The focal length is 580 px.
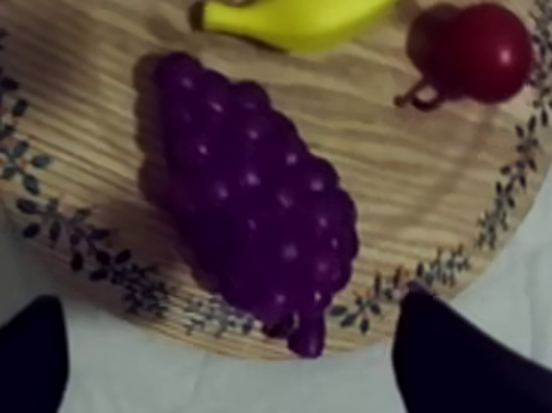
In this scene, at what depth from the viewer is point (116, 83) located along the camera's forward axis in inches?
9.13

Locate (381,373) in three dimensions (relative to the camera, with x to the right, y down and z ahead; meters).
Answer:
(0.061, 0.094, 0.313)

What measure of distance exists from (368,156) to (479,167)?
0.070 meters

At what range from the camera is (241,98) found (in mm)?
218

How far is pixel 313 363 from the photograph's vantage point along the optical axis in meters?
0.296

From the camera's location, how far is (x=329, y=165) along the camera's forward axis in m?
0.233

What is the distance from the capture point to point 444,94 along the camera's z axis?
26.6 centimetres

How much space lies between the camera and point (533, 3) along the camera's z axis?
296 millimetres

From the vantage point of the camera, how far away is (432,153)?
0.963ft

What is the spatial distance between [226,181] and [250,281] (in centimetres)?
4.0

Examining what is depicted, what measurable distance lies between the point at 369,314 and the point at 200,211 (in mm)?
119

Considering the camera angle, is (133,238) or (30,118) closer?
(30,118)

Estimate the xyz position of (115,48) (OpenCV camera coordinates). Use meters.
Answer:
(-0.067, -0.067, 0.230)

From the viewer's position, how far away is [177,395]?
27.4 centimetres

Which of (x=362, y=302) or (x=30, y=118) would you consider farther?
(x=362, y=302)

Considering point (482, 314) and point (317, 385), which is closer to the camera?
point (317, 385)

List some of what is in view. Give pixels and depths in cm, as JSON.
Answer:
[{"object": "small red fruit", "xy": [484, 54], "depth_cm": 24.8}, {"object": "round wooden board", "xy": [63, 95], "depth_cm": 22.3}]

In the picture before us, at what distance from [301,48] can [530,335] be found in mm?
250
